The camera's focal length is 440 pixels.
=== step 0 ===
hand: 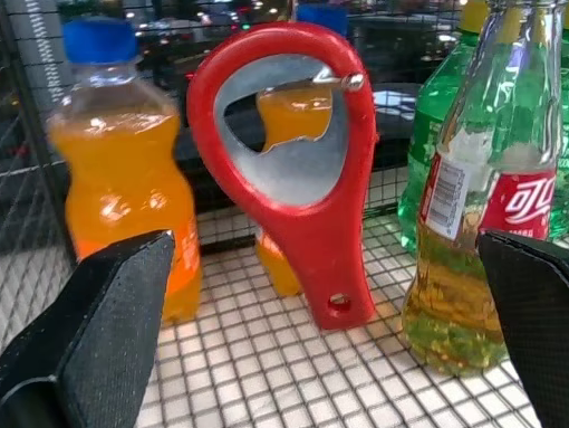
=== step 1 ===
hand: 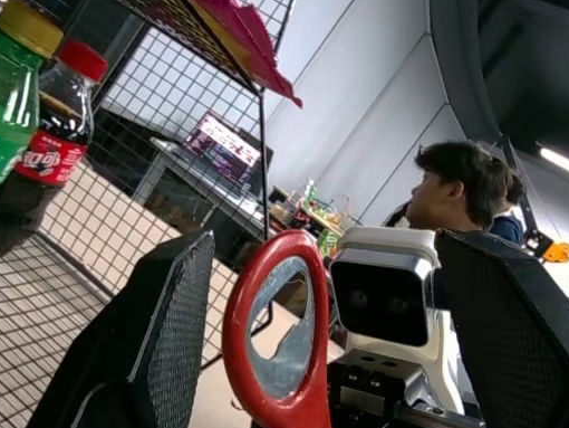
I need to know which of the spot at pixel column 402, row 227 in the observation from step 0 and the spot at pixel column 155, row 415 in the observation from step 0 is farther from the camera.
the spot at pixel column 402, row 227 in the observation from step 0
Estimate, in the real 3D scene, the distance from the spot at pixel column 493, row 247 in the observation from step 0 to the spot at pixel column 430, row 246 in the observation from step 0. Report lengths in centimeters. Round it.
12 centimetres
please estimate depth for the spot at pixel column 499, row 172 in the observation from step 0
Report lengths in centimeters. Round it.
18 centimetres
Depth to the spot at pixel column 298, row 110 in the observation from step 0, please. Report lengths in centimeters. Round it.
23 centimetres
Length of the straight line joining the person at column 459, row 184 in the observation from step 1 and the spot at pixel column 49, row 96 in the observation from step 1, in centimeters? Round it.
91 centimetres
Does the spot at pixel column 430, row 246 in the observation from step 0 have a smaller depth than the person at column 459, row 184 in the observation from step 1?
yes
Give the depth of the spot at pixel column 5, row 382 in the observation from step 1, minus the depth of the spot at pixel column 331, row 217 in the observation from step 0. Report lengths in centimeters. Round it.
5 centimetres
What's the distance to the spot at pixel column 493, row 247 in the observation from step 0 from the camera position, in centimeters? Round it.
10 centimetres
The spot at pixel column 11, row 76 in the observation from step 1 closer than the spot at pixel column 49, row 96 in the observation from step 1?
yes
